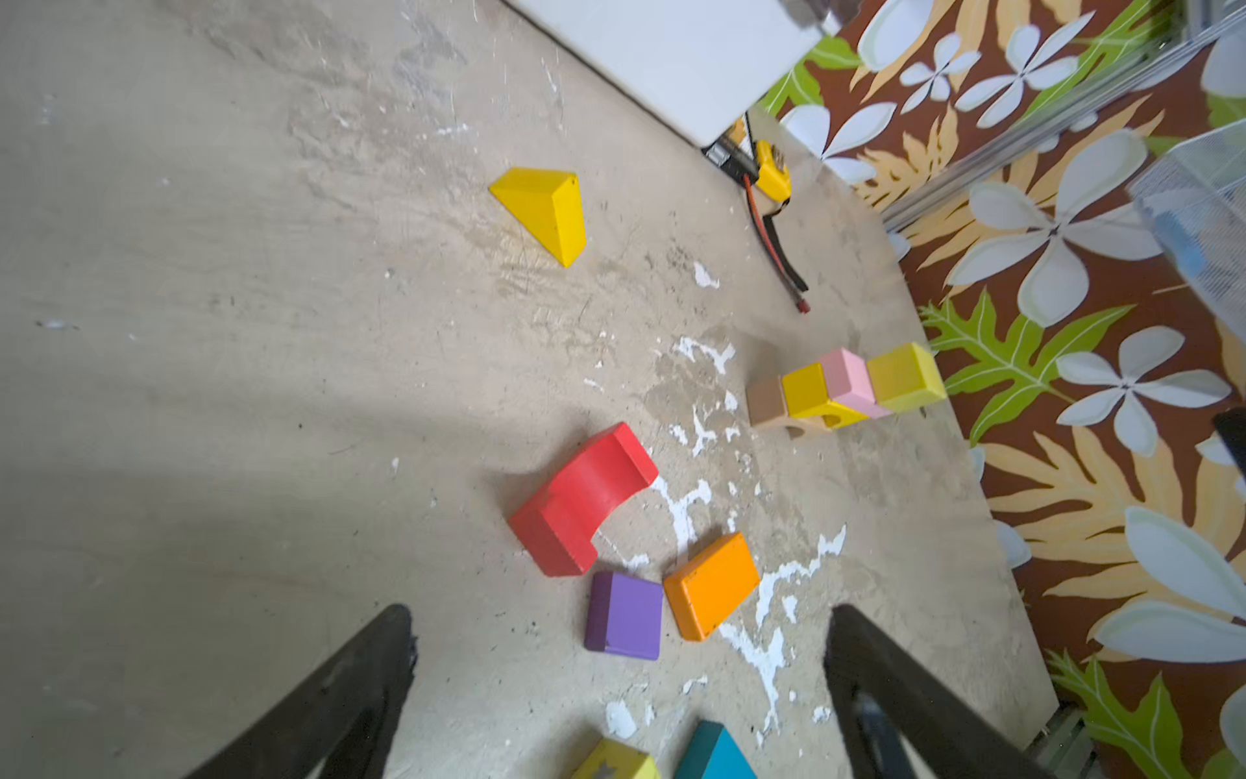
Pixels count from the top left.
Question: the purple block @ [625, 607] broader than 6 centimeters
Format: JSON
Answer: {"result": false}

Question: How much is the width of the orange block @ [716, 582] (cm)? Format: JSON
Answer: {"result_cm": 3.5}

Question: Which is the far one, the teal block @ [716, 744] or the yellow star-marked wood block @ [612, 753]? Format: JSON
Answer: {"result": "teal block"}

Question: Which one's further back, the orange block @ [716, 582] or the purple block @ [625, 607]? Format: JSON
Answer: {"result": "orange block"}

